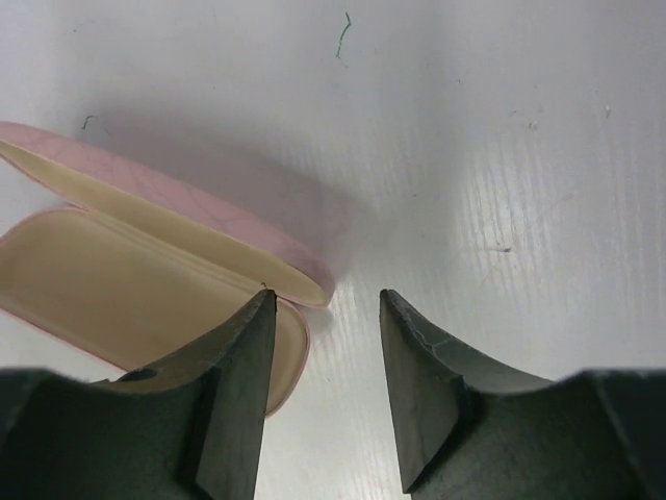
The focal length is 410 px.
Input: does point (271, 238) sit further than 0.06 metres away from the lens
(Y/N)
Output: Y.
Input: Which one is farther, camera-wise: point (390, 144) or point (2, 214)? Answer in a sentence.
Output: Point (2, 214), it's more distant.
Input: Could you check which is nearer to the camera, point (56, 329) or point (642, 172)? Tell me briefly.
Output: Should be point (642, 172).
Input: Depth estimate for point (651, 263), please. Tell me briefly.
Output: Around 0.159 metres.
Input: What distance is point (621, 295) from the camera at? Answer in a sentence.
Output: Its depth is about 0.164 metres.
